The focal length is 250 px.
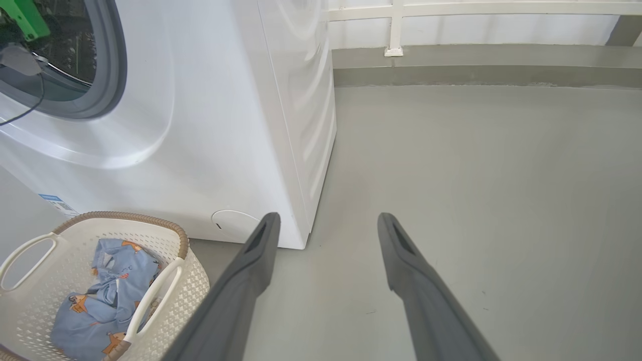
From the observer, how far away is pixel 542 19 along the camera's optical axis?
35.26 inches

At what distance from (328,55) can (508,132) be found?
21.15 inches

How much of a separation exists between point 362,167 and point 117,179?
1.645 feet

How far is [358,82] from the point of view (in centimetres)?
98.2

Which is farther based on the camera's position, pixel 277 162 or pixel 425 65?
pixel 425 65

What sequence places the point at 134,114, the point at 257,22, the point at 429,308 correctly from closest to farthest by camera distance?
the point at 429,308, the point at 257,22, the point at 134,114

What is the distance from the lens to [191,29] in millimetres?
206

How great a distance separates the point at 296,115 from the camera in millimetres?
351

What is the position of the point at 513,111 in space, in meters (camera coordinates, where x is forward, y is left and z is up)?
(0.748, -0.599, 0.212)

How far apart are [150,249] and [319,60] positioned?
1.567 ft

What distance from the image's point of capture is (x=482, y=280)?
1.317 feet

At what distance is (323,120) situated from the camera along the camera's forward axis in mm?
543

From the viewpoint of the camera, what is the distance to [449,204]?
20.49 inches

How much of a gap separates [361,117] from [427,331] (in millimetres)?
805

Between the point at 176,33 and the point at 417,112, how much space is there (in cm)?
74.7

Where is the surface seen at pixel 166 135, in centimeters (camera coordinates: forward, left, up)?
(30.4, 18.7, 5.5)

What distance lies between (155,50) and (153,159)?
6.12 inches

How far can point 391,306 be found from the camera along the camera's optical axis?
390 mm

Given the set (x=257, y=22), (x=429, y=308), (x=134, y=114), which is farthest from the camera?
(x=134, y=114)

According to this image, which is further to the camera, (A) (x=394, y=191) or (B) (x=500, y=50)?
(B) (x=500, y=50)

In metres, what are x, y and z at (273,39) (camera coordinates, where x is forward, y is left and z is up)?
(0.257, 0.047, 0.146)

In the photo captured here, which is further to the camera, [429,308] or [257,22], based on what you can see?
[257,22]

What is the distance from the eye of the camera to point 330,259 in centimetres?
45.9
